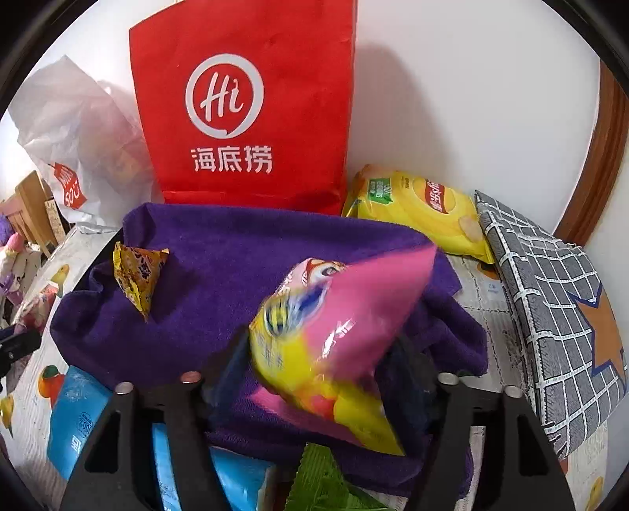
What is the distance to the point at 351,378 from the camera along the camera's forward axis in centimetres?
8.3

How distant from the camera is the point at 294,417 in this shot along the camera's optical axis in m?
0.097

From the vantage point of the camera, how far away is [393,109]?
254 millimetres

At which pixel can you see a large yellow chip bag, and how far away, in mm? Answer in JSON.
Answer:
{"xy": [420, 204], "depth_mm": 246}

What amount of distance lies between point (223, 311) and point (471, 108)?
0.382 metres

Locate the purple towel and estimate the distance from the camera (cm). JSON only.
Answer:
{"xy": [236, 275], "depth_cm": 21.9}

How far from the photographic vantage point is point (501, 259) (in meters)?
0.195

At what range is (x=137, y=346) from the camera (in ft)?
0.515

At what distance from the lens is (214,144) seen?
19.6cm

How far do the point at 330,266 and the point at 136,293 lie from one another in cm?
17.6

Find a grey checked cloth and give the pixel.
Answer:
[550,298]

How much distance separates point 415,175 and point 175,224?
306mm

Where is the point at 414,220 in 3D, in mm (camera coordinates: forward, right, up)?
(235, 99, 49)

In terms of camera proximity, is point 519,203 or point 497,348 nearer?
point 497,348

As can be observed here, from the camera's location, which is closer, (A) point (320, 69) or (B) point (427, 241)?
(A) point (320, 69)

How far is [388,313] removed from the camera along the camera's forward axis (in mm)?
83

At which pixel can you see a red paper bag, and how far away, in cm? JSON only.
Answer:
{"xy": [251, 110], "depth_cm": 16.8}

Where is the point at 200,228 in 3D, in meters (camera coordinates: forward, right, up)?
(0.251, -0.136, 0.045)

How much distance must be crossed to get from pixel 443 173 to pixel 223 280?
32.1 cm

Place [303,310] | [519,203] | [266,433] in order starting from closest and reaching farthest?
1. [303,310]
2. [266,433]
3. [519,203]

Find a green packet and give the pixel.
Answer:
(326, 483)

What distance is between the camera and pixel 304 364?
3.31 inches
